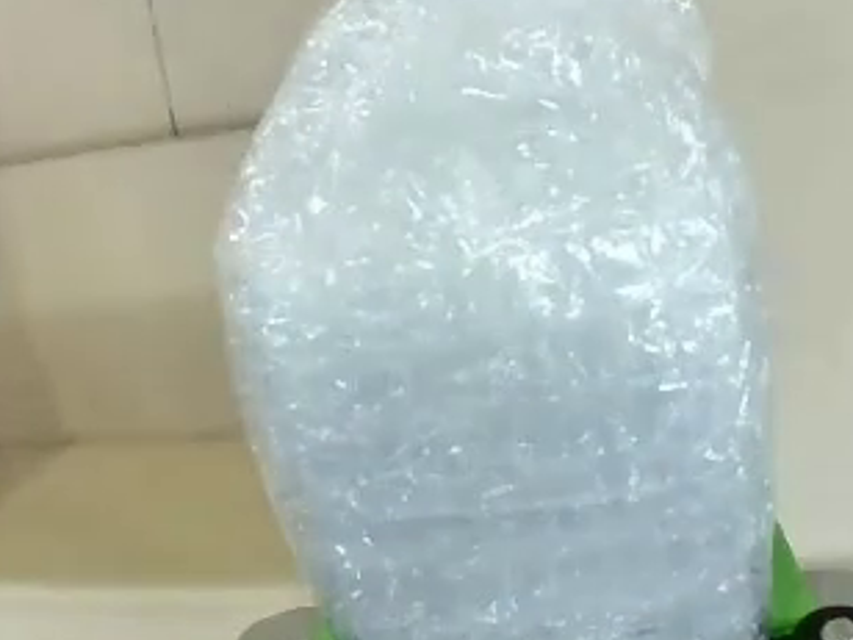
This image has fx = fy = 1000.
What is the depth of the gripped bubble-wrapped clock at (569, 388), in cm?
10.1
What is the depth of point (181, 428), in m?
0.395
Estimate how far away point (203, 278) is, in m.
0.372
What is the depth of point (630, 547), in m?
0.101
